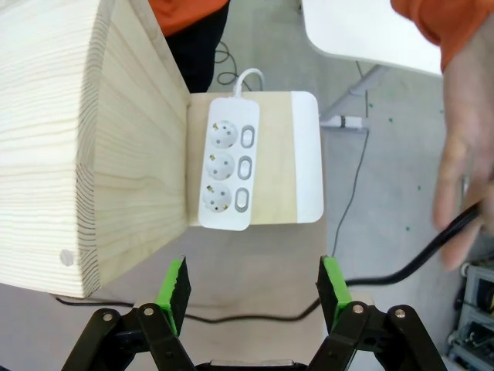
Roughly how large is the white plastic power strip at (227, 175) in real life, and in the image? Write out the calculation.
Real size ≈ 18.1 cm
Opposite edges: (223, 229), (235, 97)
Apparent size = √((235 - 223)² + (229 - 97)²) = 133 px
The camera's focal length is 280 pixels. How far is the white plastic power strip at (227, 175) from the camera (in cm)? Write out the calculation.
Distance from the camera = focal length × real size / apparent size = 280 × 18.1 / 133 = 38.1 cm
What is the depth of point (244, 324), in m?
0.45
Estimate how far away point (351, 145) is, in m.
1.42
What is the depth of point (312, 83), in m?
1.41
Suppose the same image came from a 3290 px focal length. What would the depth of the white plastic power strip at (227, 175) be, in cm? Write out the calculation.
Distance from the camera = focal length × real size / apparent size = 3290 × 18.1 / 133 = 447.7 cm
